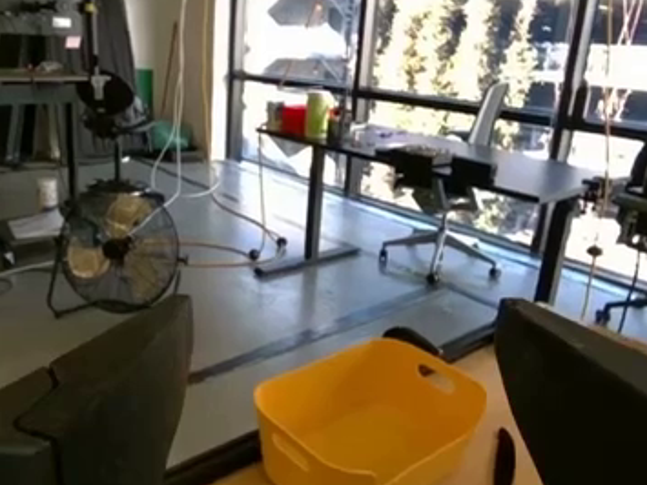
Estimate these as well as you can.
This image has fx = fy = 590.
From the lens, point x=10, y=183 is about 326 centimetres away.
Comparing point x=272, y=170 and point x=75, y=115, the more distant object is point x=272, y=170.
The image puts point x=485, y=210 at a depth of 369 centimetres.
Between point x=64, y=237 and point x=349, y=219, the one that lies farther from the camera is point x=349, y=219.
